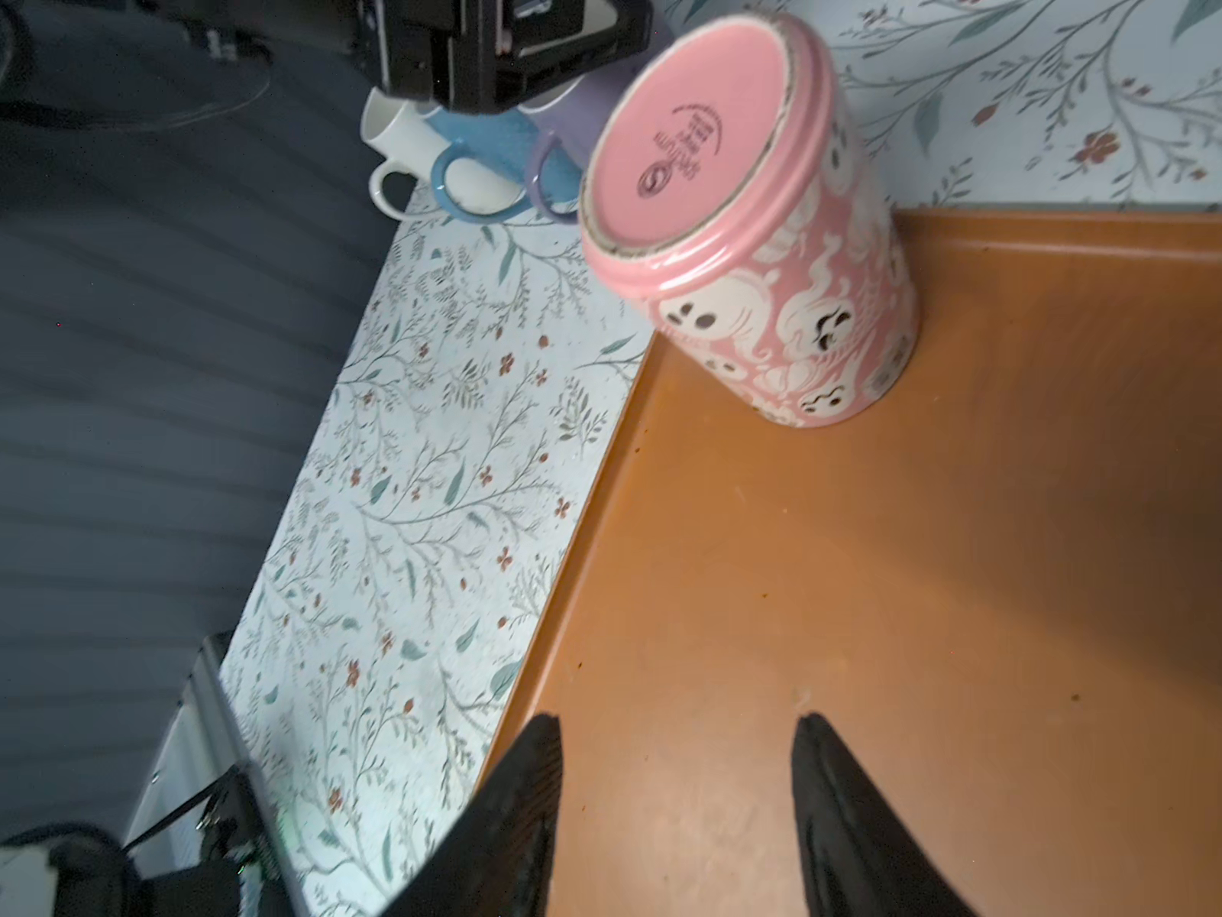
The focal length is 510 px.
<question>What's the distance to the purple mug at (x=569, y=112) from the camera position in mm? Format: JSON</question>
<answer>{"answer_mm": 270}</answer>
<question>Is the pink mug at (x=737, y=221)'s width under 120 millimetres? Format: JSON</question>
<answer>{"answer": true}</answer>
<question>I'm trying to tell which is farther from the camera, the tray or the pink mug at (x=737, y=221). Format: JSON</question>
<answer>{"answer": "tray"}</answer>
